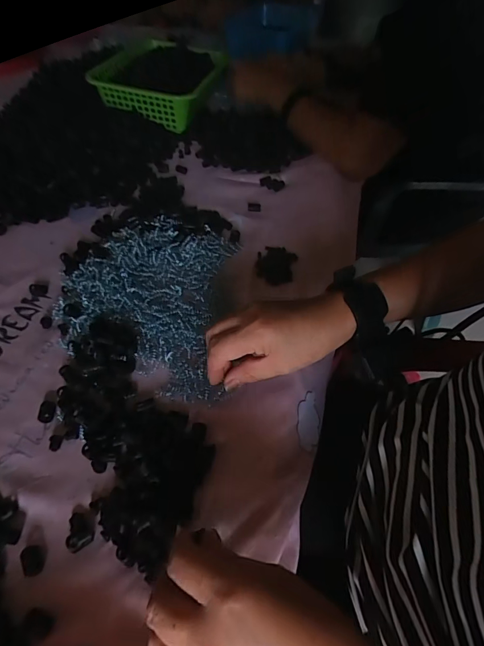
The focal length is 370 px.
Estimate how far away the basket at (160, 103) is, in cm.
79.3
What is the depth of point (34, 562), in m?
0.291
